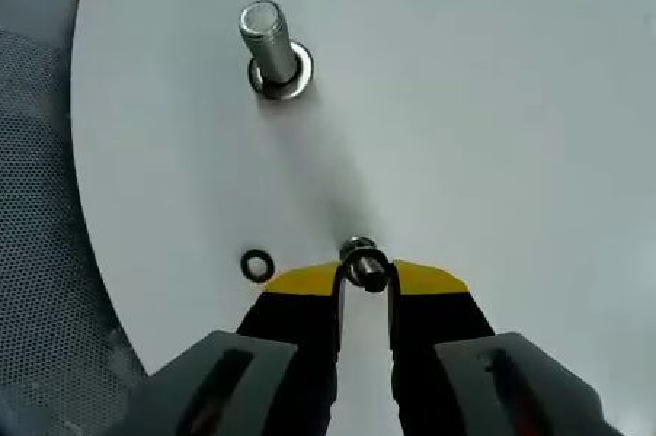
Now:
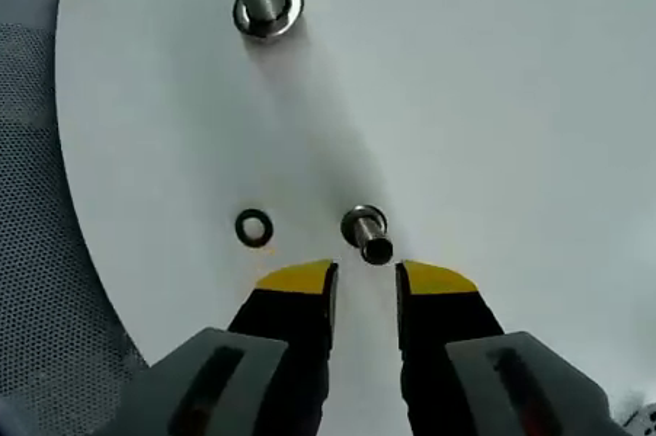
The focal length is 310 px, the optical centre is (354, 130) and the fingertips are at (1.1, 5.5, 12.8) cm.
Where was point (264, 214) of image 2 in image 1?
[267, 255]
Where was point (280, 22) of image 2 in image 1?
[291, 86]
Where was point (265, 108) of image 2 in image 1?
[274, 162]
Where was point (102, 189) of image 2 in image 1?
[113, 215]
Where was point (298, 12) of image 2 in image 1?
[309, 76]
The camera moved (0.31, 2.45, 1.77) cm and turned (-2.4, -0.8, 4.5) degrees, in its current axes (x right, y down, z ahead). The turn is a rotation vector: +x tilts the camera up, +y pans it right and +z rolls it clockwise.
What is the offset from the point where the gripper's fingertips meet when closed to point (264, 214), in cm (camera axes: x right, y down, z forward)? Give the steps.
In image 1: (267, 255)
Lens distortion: too large to triangulate
Depth by eye ≈ 13.8 cm
Right of the camera ≈ -4.2 cm
Down from the camera ≈ 4.0 cm
From the fingertips = (right, down, depth) − fingertips = (-4.2, 4.0, 13.8) − (1.1, 5.5, 12.8) = (-5.3, -1.5, 1.0) cm
Would closing now pinch that exact spot? no
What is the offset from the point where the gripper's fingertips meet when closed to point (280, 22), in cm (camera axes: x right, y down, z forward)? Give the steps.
In image 1: (291, 86)
Lens distortion: too large to triangulate
Depth by eye ≈ 13.9 cm
Right of the camera ≈ -3.6 cm
Down from the camera ≈ -5.2 cm
From the fingertips = (right, down, depth) − fingertips = (-3.6, -5.2, 13.9) − (1.1, 5.5, 12.8) = (-4.7, -10.7, 1.1) cm
Would closing now pinch that exact spot? no
